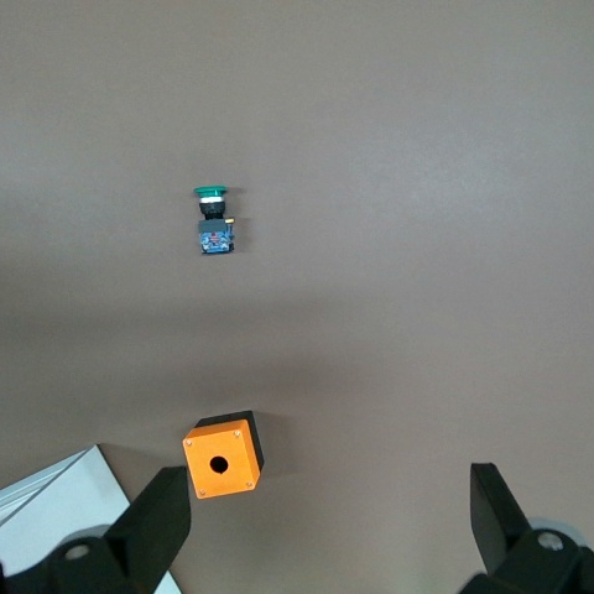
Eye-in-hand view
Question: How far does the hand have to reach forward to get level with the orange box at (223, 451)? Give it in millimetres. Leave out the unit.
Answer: 389

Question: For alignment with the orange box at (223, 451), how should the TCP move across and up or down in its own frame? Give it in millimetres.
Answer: left by 150 and down by 167

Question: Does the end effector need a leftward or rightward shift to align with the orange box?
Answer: left

